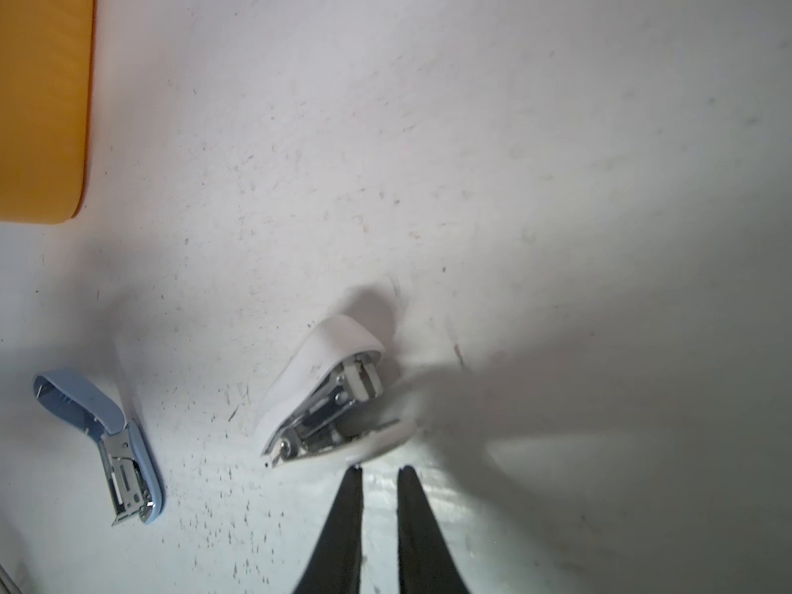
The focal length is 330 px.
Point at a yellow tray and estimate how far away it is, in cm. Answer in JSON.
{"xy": [16, 46], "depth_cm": 23.2}
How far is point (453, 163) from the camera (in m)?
0.10
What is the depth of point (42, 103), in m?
0.25
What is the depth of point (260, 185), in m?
0.15
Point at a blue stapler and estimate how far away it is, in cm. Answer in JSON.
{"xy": [65, 392], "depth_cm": 20.4}
